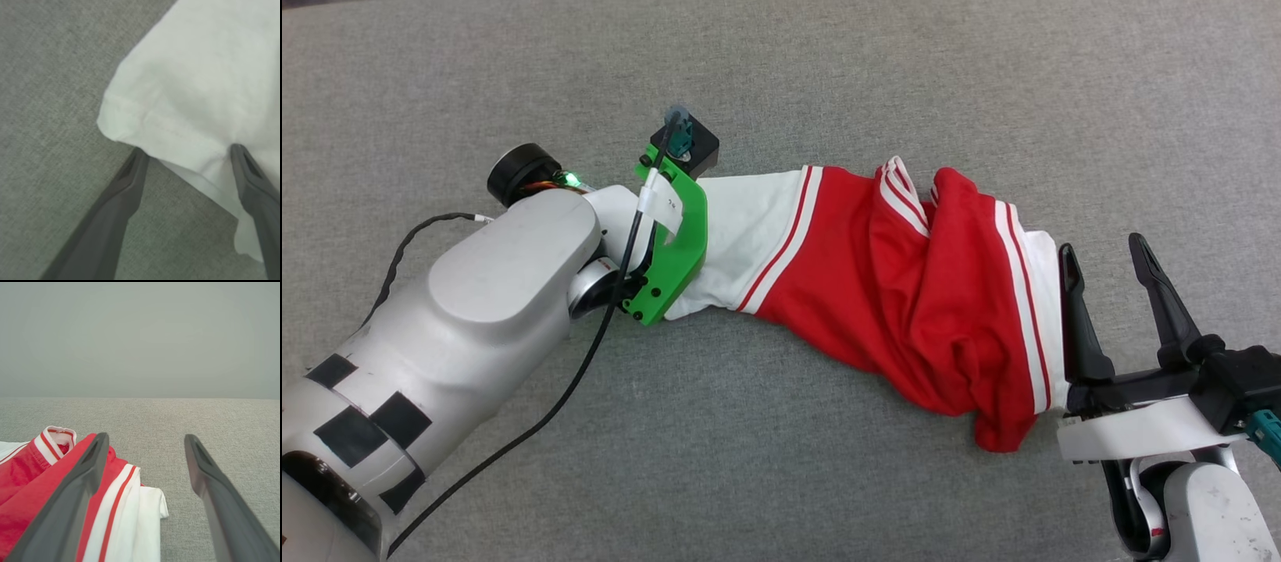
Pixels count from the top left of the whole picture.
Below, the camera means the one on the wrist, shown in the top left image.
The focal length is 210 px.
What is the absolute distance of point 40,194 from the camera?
10.4 cm

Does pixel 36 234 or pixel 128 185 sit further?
pixel 36 234

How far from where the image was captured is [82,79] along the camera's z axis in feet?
0.296

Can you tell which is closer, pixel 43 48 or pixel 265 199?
pixel 265 199

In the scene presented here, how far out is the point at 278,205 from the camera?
0.205 ft

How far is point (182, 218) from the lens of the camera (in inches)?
3.59

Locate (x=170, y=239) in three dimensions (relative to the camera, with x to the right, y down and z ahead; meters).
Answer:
(0.014, 0.046, 0.094)

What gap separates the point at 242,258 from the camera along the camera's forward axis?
0.089 m

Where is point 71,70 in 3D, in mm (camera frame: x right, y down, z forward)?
(-27, -28, 91)

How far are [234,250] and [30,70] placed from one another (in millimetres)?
119

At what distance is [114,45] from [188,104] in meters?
0.038

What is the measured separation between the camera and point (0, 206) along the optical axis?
0.360 feet

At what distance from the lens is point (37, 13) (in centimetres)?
9.1

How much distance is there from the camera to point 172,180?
89 mm

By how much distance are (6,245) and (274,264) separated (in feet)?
0.393

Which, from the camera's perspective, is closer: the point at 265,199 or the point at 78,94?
the point at 265,199
